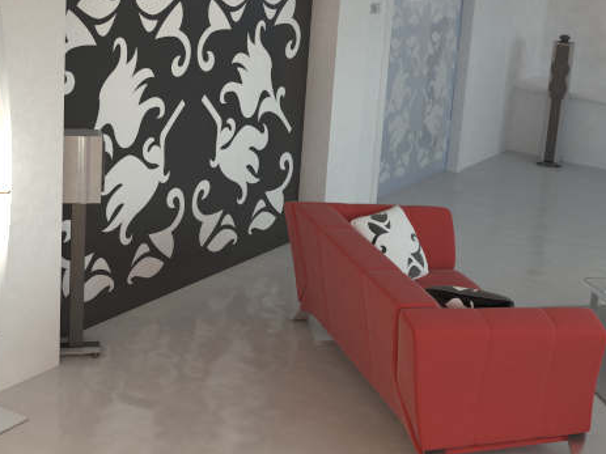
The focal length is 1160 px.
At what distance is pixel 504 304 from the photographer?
193 inches

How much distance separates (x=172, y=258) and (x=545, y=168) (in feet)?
15.2

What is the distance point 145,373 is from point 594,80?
6561 millimetres

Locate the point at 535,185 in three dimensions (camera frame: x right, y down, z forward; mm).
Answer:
(1953, -349, 9609)

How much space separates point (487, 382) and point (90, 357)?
2.07 metres

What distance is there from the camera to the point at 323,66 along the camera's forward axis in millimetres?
7373

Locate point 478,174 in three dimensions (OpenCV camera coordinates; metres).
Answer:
(1.50, -0.45, 9.81)

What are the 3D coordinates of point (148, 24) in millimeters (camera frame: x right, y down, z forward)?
(-790, -1045, 6027)

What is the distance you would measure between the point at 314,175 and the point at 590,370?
307 centimetres

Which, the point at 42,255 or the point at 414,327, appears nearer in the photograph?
the point at 414,327

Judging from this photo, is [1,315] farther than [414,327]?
Yes

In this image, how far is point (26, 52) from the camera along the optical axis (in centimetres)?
508

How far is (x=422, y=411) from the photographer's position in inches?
186

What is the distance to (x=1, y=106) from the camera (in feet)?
15.2

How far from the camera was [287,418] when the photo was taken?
5321 mm

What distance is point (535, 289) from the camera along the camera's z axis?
23.4 ft

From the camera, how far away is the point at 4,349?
5.39 meters

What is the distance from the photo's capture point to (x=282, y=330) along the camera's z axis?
20.6 feet

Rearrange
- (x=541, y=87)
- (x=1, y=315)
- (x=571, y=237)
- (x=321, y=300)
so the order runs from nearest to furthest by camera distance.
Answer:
(x=1, y=315)
(x=321, y=300)
(x=571, y=237)
(x=541, y=87)

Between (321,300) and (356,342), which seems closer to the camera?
(356,342)

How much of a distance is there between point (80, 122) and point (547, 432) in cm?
267

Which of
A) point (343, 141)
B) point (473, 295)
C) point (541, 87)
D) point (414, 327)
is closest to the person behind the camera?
point (414, 327)

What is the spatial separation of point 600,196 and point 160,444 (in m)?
5.44
